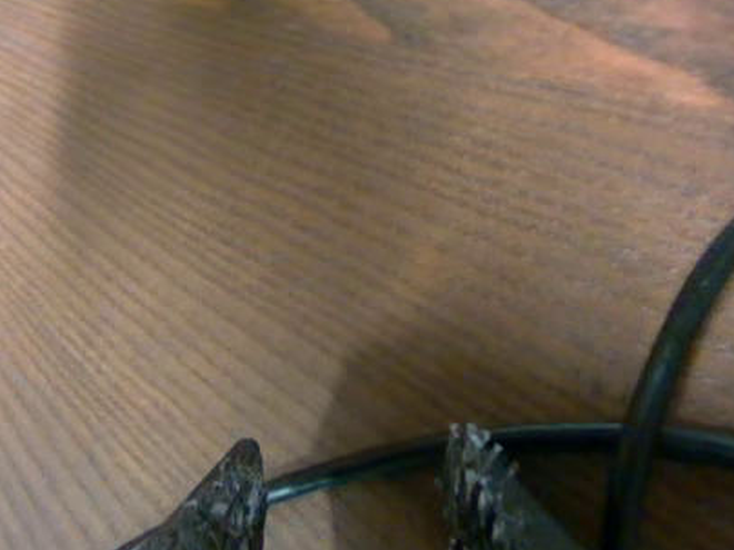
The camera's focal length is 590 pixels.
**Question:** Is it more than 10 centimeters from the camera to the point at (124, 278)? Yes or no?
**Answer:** yes

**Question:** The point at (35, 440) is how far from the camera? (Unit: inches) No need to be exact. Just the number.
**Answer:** 6

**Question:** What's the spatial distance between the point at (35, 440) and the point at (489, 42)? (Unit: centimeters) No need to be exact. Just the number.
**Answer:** 15

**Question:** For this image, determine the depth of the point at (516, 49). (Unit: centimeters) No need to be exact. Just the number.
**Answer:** 12

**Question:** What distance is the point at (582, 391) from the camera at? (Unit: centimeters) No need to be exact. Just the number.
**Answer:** 10

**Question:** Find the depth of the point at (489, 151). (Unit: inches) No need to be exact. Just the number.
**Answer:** 5

